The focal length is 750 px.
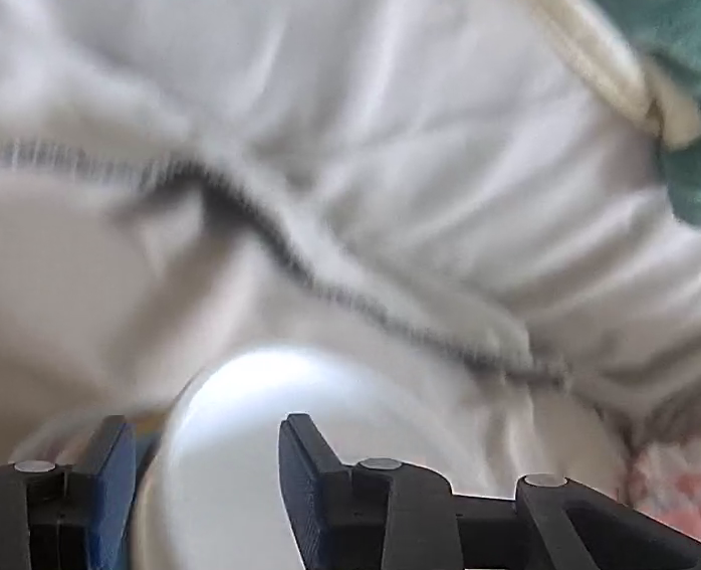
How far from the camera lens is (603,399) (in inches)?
34.44

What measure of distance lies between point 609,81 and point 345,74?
244mm

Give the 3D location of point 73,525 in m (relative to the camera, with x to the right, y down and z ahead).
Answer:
(-0.035, 0.032, 0.090)

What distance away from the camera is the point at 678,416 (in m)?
0.906

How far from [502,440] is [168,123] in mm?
363

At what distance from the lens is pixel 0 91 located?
1.370 ft

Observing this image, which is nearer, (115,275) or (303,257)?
(115,275)

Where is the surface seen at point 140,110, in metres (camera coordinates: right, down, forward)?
(-0.145, -0.123, 0.502)

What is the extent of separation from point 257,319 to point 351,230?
0.207m

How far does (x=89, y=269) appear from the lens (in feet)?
1.295

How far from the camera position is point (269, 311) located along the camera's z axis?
49.8 centimetres

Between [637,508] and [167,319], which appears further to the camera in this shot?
[637,508]

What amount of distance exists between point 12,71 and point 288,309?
0.797 ft

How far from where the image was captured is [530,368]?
28.18 inches

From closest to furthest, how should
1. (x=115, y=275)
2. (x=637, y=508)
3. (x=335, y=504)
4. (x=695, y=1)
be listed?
(x=335, y=504) < (x=115, y=275) < (x=695, y=1) < (x=637, y=508)

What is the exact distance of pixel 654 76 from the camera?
618 millimetres

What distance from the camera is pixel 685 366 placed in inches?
35.02

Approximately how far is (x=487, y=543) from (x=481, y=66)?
54.6 cm

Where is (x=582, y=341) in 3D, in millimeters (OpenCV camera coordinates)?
(268, 65, 834)

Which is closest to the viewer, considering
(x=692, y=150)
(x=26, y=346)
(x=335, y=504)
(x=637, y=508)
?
(x=335, y=504)

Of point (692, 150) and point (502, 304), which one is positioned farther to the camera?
point (502, 304)

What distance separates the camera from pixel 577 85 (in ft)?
2.065

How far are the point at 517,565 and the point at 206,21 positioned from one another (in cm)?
48.5
